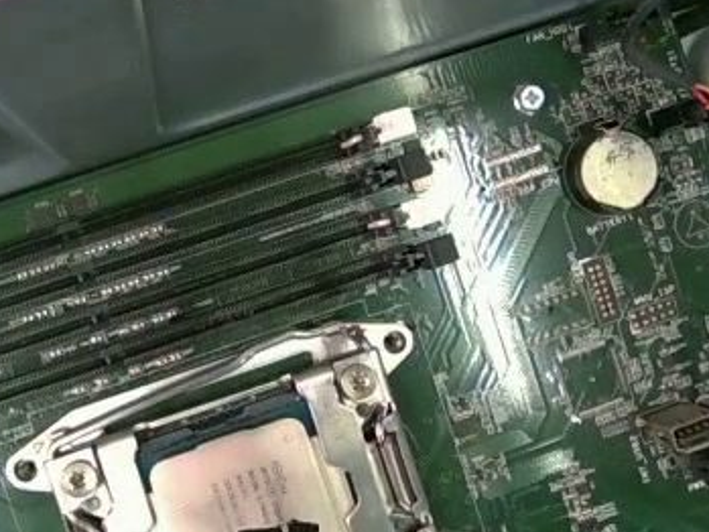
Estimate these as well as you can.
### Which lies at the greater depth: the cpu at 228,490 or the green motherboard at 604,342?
the green motherboard

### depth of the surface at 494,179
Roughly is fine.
208 millimeters

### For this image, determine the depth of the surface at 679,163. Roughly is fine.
219 millimeters

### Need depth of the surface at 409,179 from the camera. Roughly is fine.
187 millimeters

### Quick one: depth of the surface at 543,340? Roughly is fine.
211 millimeters

